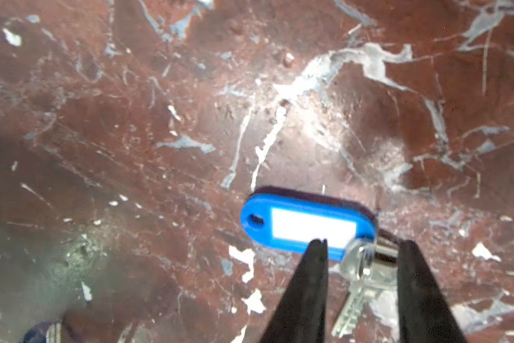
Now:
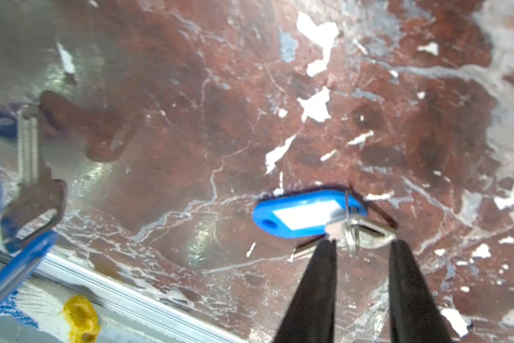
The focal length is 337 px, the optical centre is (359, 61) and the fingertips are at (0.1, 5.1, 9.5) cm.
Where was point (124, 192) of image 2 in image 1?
out of view
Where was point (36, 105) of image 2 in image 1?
[60, 322]
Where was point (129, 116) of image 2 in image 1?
[129, 326]
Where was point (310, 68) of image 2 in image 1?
[244, 277]
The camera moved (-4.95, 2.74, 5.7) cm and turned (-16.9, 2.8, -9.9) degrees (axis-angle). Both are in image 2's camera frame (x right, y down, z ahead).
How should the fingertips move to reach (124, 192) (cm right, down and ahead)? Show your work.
Same point in image 1: out of view, so can't triangulate
Estimated depth ~ 15.0 cm
Right of the camera ~ -10.5 cm
Down from the camera ~ 5.4 cm
From the fingertips = (right, down, depth) - fingertips = (-10.5, 5.4, 15.0) - (0.1, 5.1, 9.5) = (-10.6, 0.3, 5.5) cm
Between the fingers? no
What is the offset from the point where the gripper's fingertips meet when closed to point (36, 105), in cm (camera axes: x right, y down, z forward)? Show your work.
Same point in image 1: (60, 322)
Lens distortion: small, but non-square pixels can throw off triangulation
Estimated depth ~ 12.6 cm
Right of the camera = (x - centre x) * depth / focal length = (36 - 359) * 12.6 / 337 = -12.1 cm
Down from the camera = (y - centre y) * depth / focal length = (105 - 61) * 12.6 / 337 = 1.6 cm
From the fingertips = (right, down, depth) - fingertips = (-12.1, 1.6, 12.6) - (0.1, 5.1, 9.5) = (-12.2, -3.5, 3.1) cm
Between the fingers? no
